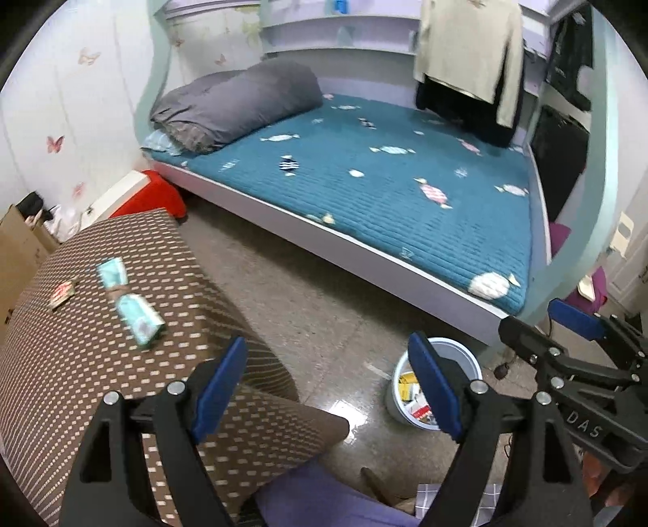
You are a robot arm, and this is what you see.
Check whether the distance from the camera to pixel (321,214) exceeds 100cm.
No
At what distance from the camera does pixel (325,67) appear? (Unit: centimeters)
131.9cm
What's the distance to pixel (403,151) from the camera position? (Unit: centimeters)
86.6cm
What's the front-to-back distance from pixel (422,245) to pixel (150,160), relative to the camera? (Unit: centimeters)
56.2cm
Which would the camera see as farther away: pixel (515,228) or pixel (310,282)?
Pixel (310,282)
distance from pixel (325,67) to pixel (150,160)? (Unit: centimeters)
130.9cm
